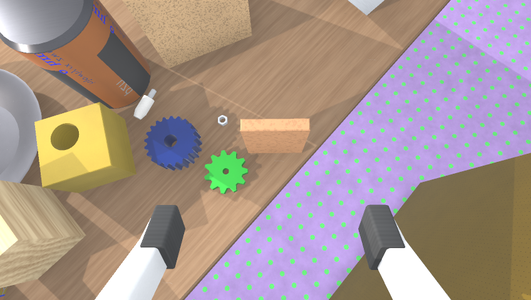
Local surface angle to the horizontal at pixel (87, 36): 90 degrees
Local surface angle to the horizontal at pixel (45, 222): 90 degrees
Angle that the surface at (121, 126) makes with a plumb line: 0 degrees
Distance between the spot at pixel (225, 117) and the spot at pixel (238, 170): 2.3 in
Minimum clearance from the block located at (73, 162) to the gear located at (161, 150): 0.8 in
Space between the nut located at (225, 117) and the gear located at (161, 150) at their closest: 0.9 in
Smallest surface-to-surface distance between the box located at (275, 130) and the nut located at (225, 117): 1.3 in
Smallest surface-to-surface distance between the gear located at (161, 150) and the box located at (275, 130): 1.9 in
